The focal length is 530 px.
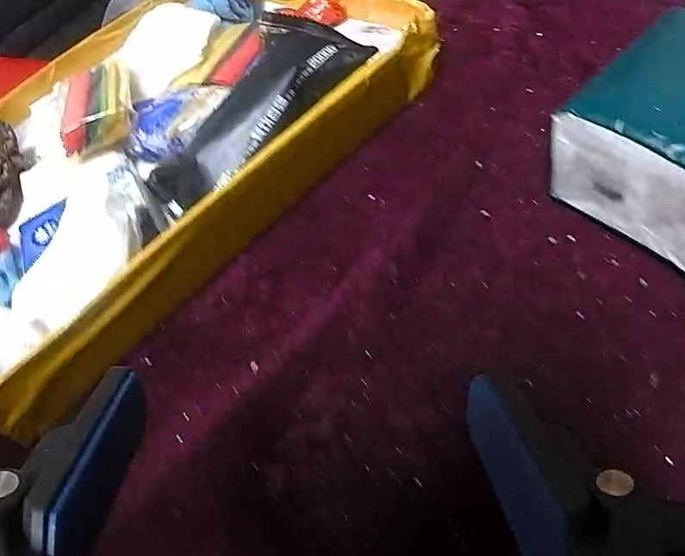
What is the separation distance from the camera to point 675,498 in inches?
5.57

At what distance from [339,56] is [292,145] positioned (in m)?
0.06

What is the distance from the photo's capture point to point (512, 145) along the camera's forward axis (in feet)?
0.83

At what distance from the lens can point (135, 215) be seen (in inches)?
8.46

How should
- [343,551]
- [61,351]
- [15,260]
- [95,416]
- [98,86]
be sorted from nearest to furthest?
[95,416] < [343,551] < [61,351] < [15,260] < [98,86]

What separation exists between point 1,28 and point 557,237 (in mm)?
1282

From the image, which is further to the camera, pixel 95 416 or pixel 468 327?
pixel 468 327

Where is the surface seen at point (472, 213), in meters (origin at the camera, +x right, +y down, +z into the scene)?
(0.059, -0.029, 0.233)

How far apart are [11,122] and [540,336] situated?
36.3 centimetres

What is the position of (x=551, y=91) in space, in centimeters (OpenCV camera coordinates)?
(12.2, -10.5, 27.5)

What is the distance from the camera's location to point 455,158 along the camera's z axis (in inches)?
10.05

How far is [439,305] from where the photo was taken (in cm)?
20.7

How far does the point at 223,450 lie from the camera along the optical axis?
18.3 cm

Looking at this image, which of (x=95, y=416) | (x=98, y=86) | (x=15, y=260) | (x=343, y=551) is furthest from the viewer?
(x=98, y=86)

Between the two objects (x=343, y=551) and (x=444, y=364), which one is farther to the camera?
(x=444, y=364)

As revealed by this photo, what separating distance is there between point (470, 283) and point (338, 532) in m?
0.11

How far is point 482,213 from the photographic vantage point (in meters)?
0.23

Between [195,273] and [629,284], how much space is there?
0.18 m

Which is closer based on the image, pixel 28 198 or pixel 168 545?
pixel 168 545

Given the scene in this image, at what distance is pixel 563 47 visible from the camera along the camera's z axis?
0.30 meters

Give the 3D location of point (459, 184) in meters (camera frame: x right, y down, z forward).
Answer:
(0.056, -0.043, 0.244)

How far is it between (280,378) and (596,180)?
0.15m

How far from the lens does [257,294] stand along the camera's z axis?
8.90 inches
